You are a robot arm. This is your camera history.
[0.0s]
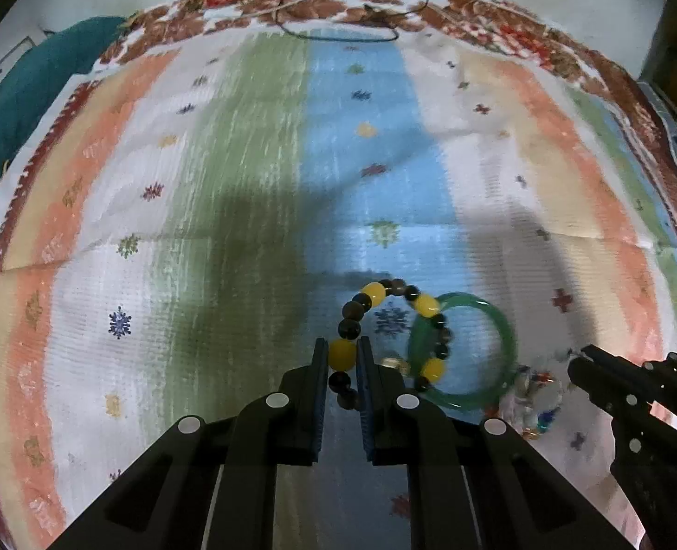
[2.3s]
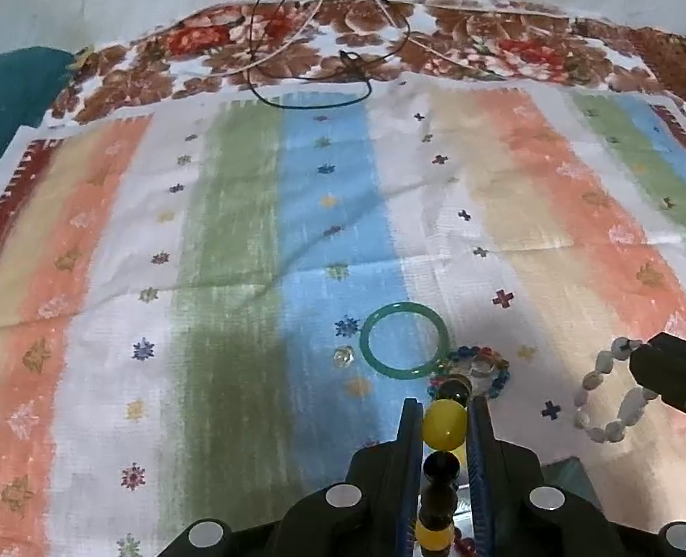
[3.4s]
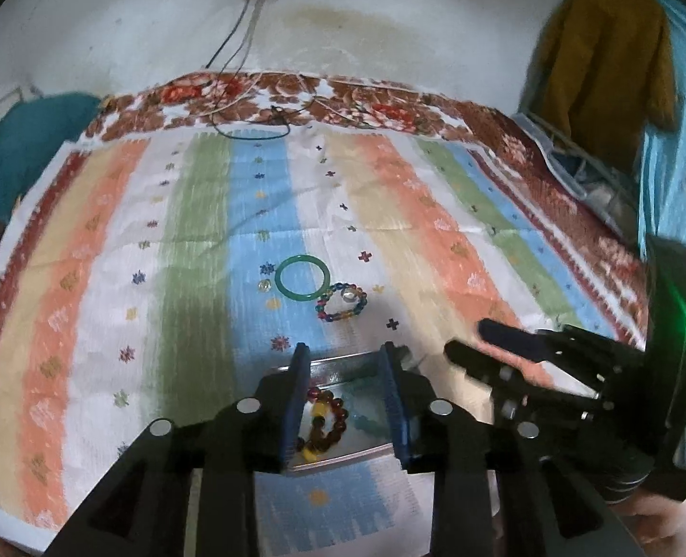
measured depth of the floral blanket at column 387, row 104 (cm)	85.2
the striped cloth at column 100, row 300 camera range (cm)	29.3
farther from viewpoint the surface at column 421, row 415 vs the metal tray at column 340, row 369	metal tray at column 340, row 369
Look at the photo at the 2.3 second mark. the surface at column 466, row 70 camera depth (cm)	74.2
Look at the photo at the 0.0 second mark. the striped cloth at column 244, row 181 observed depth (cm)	20.4
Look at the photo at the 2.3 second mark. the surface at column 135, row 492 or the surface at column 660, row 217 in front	surface at column 135, row 492
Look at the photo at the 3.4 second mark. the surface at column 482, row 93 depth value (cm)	99.6
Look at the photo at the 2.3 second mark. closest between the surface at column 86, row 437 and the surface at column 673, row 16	surface at column 86, row 437
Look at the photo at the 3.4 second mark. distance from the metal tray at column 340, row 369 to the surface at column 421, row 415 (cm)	20.9
